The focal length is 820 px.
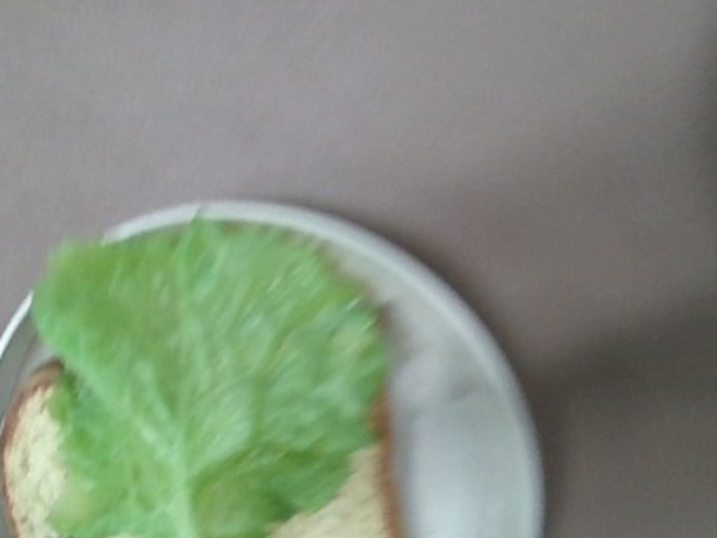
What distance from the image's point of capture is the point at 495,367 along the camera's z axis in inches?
10.23

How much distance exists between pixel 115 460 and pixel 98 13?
154mm

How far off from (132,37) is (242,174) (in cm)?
6.1

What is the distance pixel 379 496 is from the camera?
27.6 cm

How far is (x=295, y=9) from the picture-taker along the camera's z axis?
0.27 m

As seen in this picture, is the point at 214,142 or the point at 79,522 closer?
the point at 79,522

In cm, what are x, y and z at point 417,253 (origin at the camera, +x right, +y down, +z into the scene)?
(2.0, -0.5, 28.3)

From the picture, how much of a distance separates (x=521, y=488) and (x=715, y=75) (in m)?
0.14

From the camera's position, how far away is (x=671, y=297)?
10.82 inches

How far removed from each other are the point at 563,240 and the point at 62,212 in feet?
0.58

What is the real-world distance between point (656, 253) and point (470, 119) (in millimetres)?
74

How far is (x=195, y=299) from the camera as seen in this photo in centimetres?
25.8

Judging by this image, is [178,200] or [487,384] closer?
[487,384]

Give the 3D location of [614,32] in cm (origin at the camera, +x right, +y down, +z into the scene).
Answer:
(8.0, -7.4, 26.4)

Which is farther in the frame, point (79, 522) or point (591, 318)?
point (591, 318)

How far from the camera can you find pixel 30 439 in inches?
10.85

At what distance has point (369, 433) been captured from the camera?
26.6cm

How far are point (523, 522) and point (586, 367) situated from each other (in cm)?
5.6

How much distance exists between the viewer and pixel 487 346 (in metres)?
0.28

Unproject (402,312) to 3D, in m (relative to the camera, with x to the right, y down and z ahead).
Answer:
(0.014, 0.014, 0.271)

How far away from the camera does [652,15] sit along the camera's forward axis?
262 millimetres
